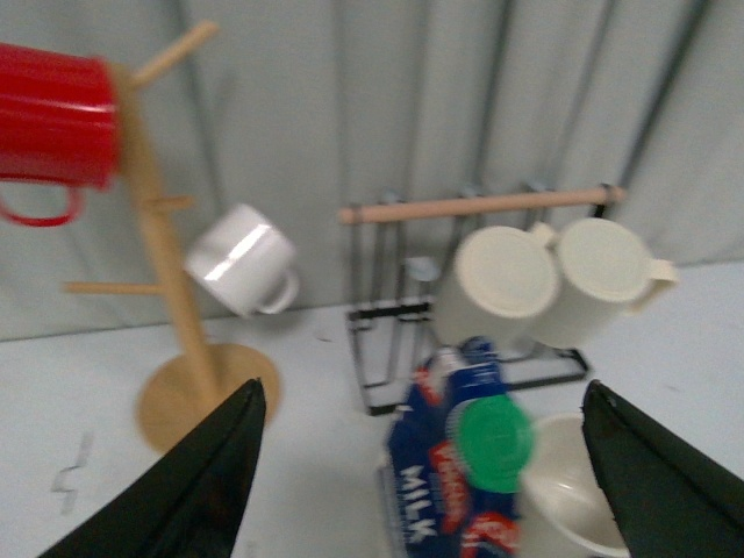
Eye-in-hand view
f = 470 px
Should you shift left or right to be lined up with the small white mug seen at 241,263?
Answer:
left
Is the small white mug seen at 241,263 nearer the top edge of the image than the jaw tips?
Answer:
yes
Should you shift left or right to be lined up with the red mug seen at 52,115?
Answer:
left
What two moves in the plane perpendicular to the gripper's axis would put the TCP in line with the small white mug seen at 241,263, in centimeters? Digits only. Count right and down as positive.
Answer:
[-10.4, 8.6]
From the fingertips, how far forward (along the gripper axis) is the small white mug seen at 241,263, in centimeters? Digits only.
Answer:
22.5
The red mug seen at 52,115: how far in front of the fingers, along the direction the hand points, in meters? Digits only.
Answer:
0.146
